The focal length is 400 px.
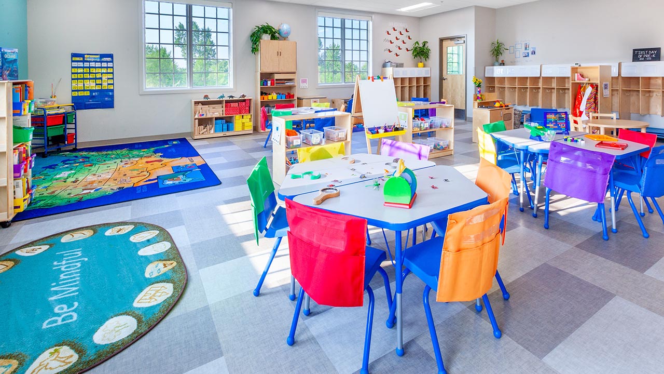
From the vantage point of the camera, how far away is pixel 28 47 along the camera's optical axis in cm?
773

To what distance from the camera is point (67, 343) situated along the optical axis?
228 centimetres

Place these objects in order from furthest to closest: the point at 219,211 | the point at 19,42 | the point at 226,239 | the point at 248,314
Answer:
the point at 19,42, the point at 219,211, the point at 226,239, the point at 248,314

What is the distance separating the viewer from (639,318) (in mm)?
2463

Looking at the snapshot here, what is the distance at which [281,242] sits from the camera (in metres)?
3.74

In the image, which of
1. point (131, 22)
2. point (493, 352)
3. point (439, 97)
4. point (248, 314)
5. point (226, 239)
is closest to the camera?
point (493, 352)

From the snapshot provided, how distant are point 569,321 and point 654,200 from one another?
86.6 inches

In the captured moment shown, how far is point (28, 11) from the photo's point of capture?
25.1 feet

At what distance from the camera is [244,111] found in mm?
9789

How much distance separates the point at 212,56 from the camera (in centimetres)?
983

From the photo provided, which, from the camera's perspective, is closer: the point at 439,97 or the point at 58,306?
the point at 58,306

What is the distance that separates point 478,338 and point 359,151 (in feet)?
18.3

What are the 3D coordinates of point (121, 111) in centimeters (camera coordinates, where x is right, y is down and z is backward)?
(-471, -168, -884)

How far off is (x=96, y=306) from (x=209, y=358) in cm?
103

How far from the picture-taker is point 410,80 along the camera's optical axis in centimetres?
1276

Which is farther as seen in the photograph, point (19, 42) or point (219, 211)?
point (19, 42)

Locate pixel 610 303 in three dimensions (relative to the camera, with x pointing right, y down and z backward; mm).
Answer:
(1855, 771, -2629)

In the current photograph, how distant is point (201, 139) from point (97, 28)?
3.05m

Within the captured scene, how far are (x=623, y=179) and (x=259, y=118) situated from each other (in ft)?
26.3

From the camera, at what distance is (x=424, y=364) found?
2113 mm

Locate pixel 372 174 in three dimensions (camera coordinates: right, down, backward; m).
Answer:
(0.30, -0.09, -2.92)

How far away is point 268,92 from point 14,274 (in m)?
8.15

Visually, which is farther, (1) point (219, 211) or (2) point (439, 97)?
(2) point (439, 97)
